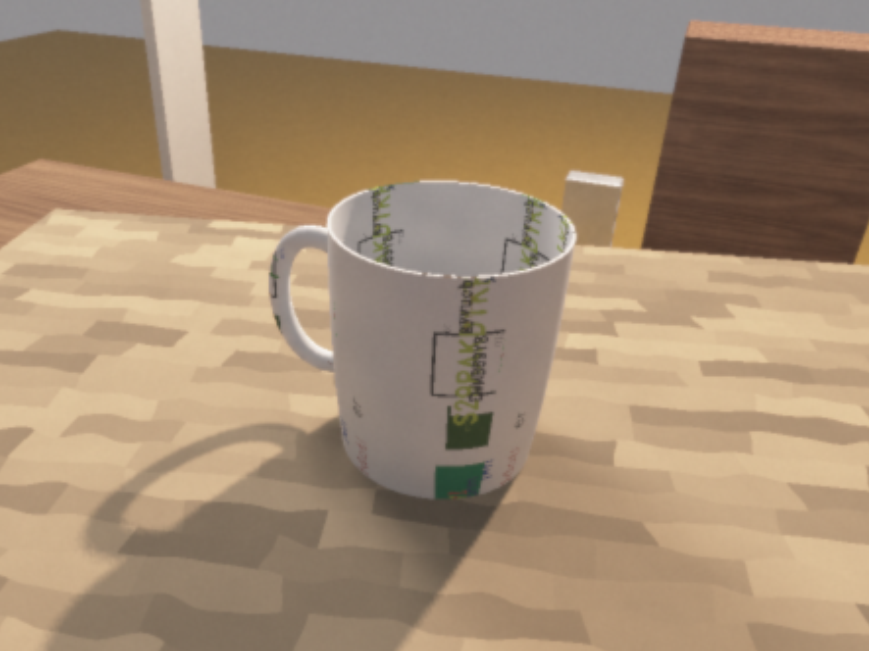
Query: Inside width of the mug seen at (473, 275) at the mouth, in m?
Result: 0.10 metres
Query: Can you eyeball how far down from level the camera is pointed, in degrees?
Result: 30°
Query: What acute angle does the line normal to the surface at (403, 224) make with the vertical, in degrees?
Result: 89°
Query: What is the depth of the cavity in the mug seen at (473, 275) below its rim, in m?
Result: 0.10 metres
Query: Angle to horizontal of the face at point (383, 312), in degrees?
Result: 89°
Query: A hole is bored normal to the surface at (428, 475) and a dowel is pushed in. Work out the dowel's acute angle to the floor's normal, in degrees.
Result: 84°
